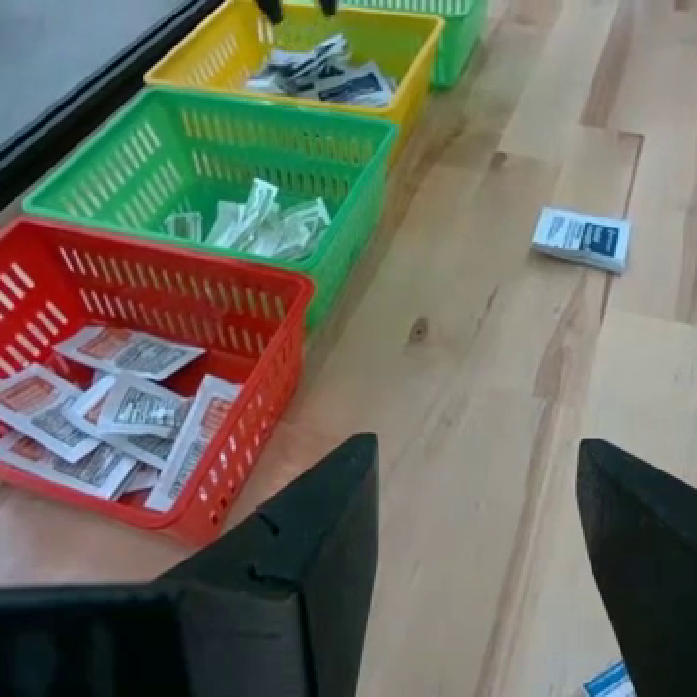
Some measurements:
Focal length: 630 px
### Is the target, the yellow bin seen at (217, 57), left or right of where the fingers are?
Left.

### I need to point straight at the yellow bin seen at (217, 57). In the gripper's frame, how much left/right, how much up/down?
Left by 14.9 cm, up by 10.4 cm.

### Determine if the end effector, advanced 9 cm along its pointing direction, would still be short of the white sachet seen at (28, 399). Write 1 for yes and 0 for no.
1

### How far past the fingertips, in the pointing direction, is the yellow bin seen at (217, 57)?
Roughly 35.6 cm.

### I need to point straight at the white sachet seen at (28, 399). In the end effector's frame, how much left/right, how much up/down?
Left by 18.8 cm, down by 5.5 cm.

